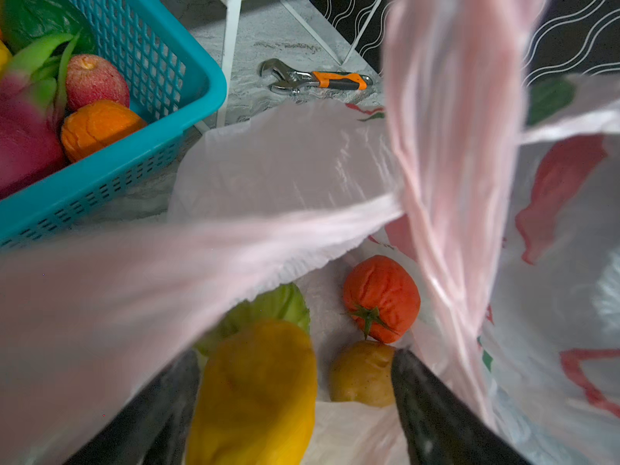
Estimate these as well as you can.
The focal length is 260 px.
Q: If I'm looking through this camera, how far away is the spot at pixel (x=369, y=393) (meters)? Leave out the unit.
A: 0.238
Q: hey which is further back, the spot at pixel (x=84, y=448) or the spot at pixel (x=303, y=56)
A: spot at pixel (x=303, y=56)
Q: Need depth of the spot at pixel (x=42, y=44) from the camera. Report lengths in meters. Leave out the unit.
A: 0.189
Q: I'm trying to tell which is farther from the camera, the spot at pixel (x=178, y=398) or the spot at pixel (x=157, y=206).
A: spot at pixel (x=157, y=206)
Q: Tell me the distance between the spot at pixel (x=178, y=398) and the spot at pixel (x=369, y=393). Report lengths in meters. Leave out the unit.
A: 0.206
